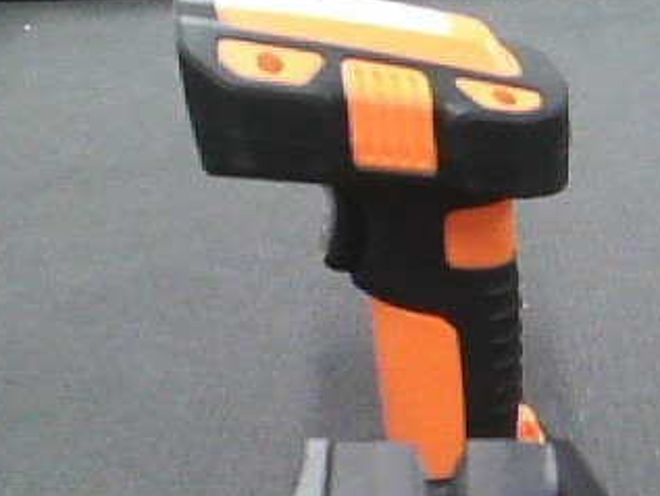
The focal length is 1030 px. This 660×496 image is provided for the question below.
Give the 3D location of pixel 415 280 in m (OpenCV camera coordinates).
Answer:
(0.024, 0.009, 0.289)

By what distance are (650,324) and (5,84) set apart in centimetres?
50.3

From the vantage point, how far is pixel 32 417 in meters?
0.42

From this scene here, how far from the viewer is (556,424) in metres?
0.38

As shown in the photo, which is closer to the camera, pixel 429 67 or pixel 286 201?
pixel 429 67

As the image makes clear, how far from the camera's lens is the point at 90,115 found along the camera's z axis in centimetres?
68.7

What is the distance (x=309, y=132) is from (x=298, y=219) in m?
0.29

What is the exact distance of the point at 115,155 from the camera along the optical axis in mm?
631

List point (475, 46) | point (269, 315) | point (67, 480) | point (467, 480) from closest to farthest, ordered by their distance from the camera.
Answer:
point (467, 480), point (475, 46), point (67, 480), point (269, 315)

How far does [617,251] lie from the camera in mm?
480

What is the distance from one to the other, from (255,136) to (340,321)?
0.729 feet

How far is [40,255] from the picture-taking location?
53.6cm

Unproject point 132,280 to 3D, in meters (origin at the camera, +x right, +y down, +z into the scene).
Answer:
(-0.094, 0.016, 0.507)

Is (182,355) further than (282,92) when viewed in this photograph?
Yes

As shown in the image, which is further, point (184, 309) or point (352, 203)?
point (184, 309)

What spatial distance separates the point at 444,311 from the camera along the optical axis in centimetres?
29.5

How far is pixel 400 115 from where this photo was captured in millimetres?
246

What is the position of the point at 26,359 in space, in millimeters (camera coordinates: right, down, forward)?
(-129, 48, 459)

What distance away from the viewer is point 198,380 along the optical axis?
1.417 feet

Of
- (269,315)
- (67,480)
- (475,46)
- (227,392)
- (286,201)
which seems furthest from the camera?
(286,201)

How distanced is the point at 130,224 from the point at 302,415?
19.4 cm

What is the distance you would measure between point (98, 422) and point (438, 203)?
0.20 m

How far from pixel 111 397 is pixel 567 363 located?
18.5 cm
